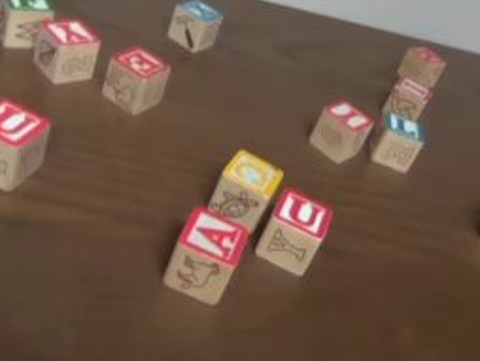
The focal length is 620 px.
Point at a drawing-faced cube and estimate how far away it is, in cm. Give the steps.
Location: (341, 129)
Endpoints: (327, 155), (354, 107)
Apparent size = sqrt((354 - 327)**2 + (155 - 107)**2) = 55 px
Real size ~ 4.0 cm
Depth = focal length * real size / apparent size = 620 * 4.0 / 55 = 45.1 cm
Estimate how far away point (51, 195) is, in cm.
32.4
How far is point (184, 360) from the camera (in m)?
0.274
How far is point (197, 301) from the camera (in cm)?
30.2
